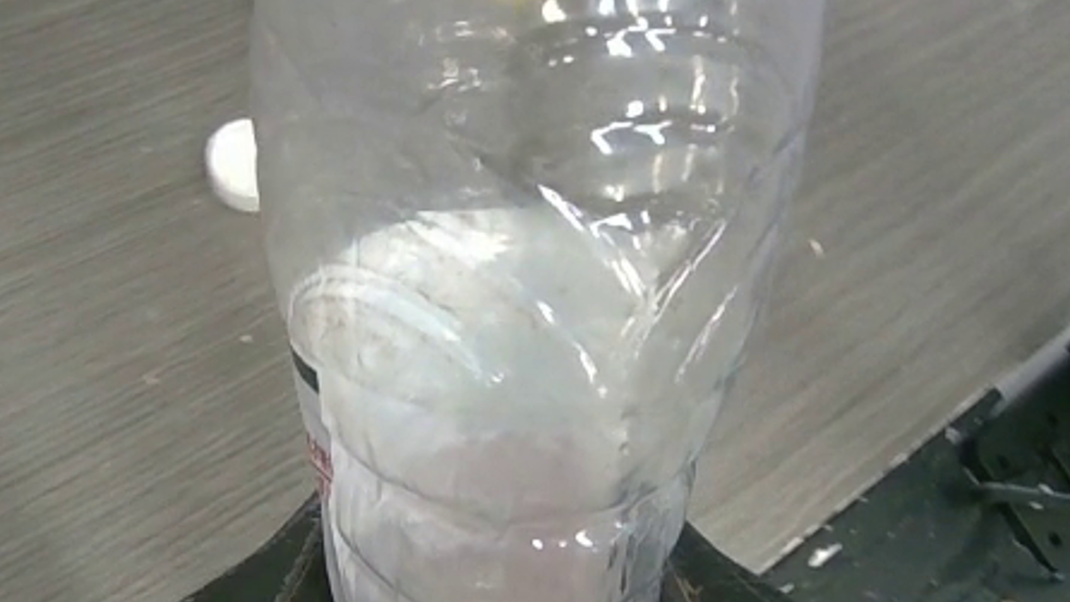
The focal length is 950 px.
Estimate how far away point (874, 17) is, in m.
0.481
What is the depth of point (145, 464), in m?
0.303
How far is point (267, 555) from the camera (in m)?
0.110
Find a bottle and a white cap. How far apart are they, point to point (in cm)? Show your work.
Bottle: at (538, 22), depth ≈ 11.8 cm
White cap: at (233, 145), depth ≈ 33.1 cm
Difference across the image ≈ 11.0 cm
Depth difference = 33.1 - 11.8 = 21.3 cm
Distance = √(difference across the image² + depth difference²) = √(11.0² + 21.3²) = 24.0 cm
